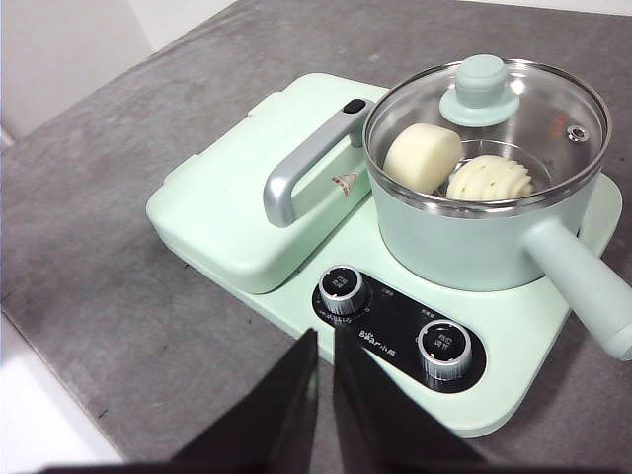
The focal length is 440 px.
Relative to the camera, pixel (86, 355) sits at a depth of 16.8 inches.
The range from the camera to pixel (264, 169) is 16.0 inches.
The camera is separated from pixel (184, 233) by 14.9 inches.
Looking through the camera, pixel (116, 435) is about 14.4 inches away.
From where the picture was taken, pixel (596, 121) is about 11.3 inches away.
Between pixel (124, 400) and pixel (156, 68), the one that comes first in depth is pixel (124, 400).
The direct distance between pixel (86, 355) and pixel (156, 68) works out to 22.5 inches.
